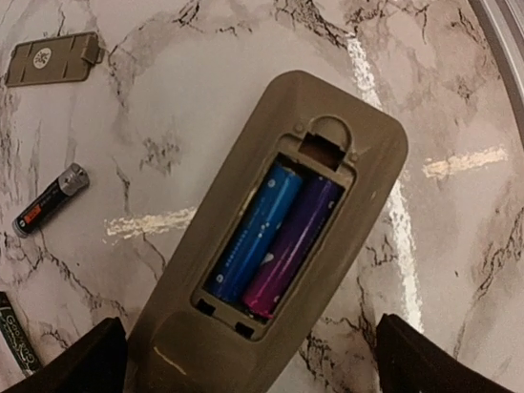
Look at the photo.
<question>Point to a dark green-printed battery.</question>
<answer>(10, 327)</answer>
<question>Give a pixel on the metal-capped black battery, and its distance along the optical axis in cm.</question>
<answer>(51, 200), 11.0 centimeters</answer>
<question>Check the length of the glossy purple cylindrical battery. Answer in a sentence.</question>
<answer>My estimate is 4.3 centimeters.</answer>
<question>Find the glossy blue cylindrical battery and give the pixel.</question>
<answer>(256, 231)</answer>
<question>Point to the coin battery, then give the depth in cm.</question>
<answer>I don't see any coin battery in this image.</answer>
